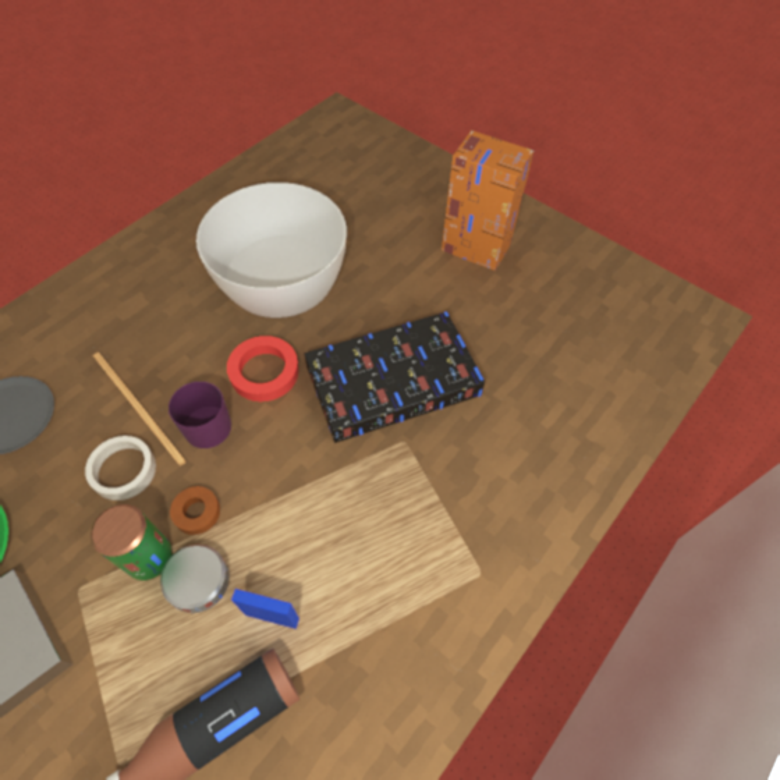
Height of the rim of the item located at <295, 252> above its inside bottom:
102 mm
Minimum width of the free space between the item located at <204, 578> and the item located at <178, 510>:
24 mm
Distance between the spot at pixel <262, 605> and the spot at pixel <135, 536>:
176 mm
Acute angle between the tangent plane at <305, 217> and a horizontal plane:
73 degrees
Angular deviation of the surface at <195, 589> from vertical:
90 degrees
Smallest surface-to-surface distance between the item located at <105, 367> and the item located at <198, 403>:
20 mm
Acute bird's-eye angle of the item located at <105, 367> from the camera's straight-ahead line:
44 degrees
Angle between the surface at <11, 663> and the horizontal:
0 degrees
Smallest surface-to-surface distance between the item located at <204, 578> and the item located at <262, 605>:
36 mm
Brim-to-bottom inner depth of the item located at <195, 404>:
68 mm
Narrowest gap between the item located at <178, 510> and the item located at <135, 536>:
20 mm
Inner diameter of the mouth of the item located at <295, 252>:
248 mm
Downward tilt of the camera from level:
58 degrees
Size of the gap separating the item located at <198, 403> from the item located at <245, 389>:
36 mm
